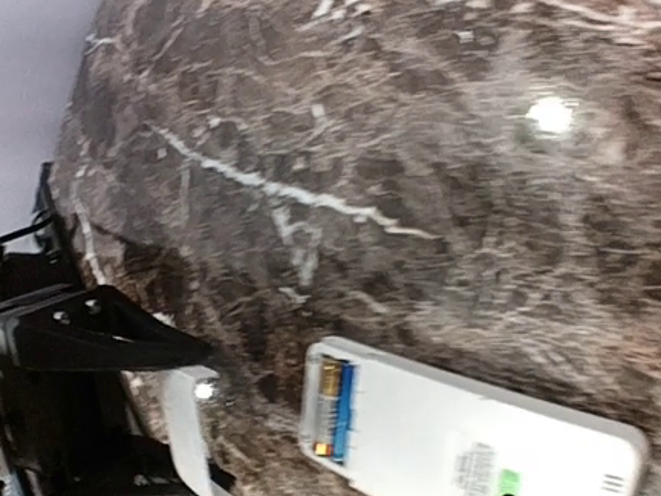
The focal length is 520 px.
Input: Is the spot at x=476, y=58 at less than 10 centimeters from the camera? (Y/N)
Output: N
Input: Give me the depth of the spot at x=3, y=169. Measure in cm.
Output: Approximately 59.6 centimeters
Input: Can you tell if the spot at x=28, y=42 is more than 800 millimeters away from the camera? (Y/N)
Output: N
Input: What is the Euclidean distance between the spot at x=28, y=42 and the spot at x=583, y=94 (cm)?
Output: Approximately 61.7 centimeters
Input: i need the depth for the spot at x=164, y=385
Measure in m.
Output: Approximately 0.189 meters
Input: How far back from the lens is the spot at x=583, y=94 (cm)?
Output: Approximately 15.0 centimeters
